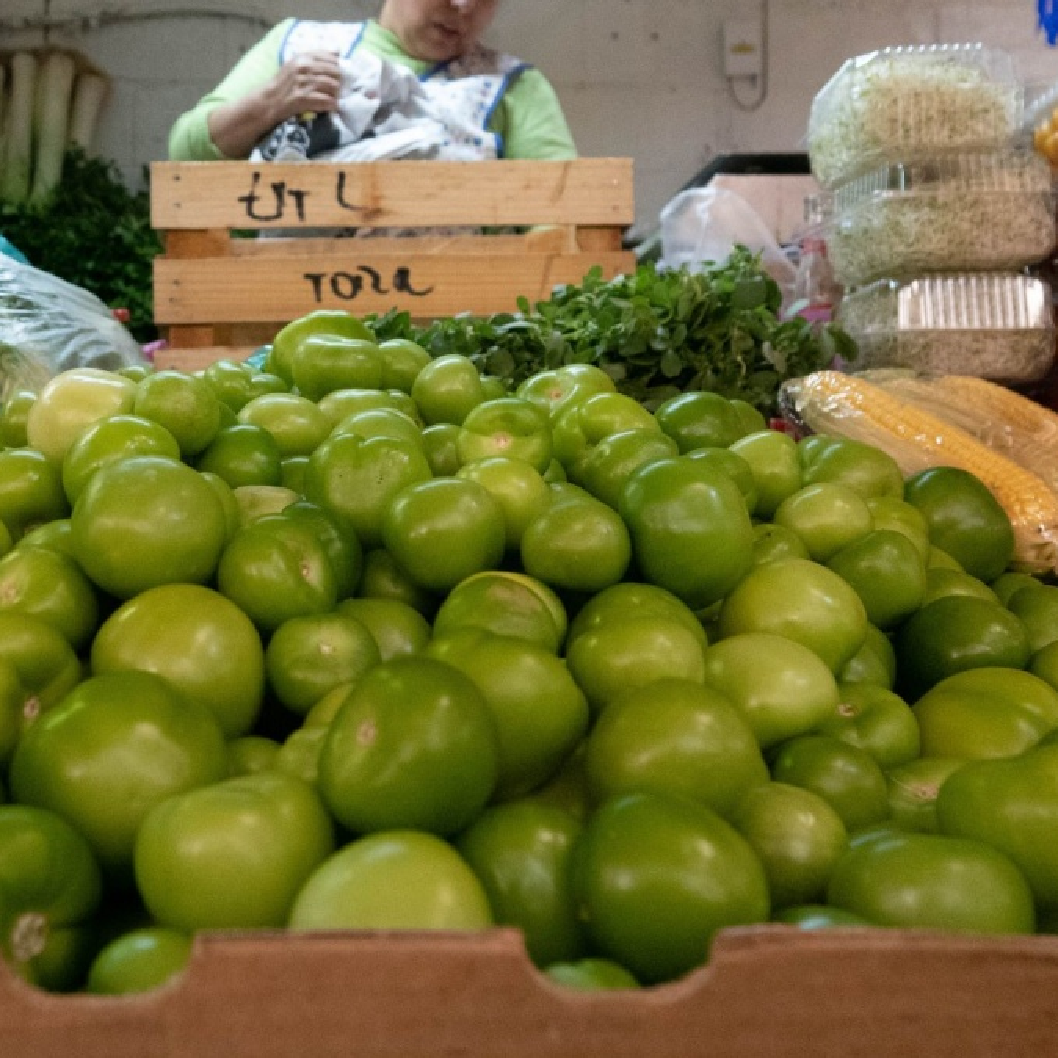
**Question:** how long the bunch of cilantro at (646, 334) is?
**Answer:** Looks like 40cm.

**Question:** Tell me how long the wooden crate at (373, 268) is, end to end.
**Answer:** It's about 49cm long.

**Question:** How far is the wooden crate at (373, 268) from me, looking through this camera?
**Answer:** Roughly 150cm from the viewpoint.

